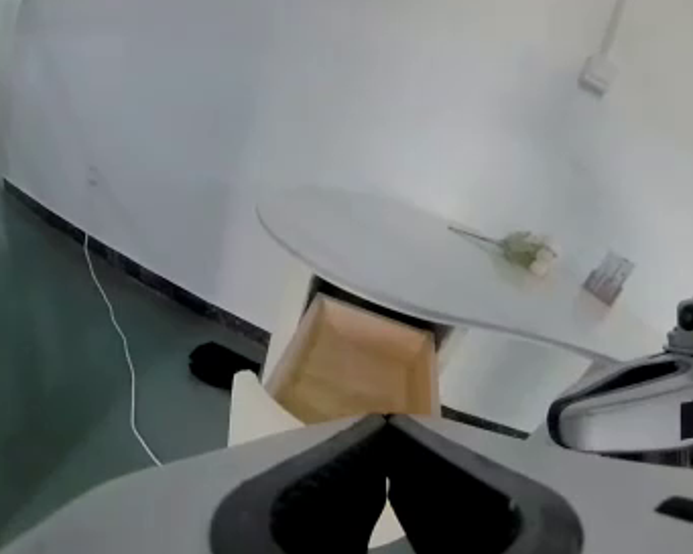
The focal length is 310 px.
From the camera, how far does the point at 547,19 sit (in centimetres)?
60.0

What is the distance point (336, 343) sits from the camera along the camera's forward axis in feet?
1.895

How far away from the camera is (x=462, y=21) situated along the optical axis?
0.673 meters

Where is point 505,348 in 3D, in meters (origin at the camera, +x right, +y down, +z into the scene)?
(0.534, 0.247, 0.945)

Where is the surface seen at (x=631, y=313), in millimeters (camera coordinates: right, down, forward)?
(958, 134, 785)

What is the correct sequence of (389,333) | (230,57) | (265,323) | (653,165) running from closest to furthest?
(389,333)
(653,165)
(230,57)
(265,323)

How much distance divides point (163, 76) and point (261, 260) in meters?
0.814

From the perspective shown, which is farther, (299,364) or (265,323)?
(265,323)

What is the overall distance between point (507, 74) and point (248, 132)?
0.827m

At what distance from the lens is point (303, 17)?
778 millimetres

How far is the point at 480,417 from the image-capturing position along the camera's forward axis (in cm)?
107.2

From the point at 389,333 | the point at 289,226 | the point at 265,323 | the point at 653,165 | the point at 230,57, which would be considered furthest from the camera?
the point at 265,323

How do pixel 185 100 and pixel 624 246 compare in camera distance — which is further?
pixel 185 100

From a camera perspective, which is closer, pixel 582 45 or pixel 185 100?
pixel 582 45

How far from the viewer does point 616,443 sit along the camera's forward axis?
101 mm

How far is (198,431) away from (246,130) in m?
0.980

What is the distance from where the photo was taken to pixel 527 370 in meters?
0.950

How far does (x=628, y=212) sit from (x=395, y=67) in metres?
0.857

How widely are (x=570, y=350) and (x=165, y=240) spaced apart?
4.591 ft

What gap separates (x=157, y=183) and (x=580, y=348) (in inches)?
56.39

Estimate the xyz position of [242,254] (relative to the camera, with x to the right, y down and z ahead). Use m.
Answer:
(-0.389, -0.082, 1.129)

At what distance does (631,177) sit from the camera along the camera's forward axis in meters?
0.682

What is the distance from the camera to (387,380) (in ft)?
1.803
